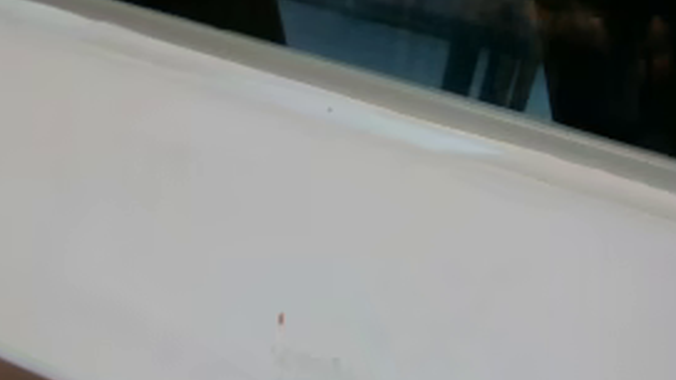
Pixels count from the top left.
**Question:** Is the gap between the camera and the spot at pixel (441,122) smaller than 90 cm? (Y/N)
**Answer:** Y

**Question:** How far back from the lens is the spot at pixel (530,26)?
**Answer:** about 56.5 cm

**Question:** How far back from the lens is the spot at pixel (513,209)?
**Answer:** about 56.5 cm

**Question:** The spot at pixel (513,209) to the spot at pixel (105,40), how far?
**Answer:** about 35.1 cm

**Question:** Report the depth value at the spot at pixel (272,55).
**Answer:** about 63.4 cm

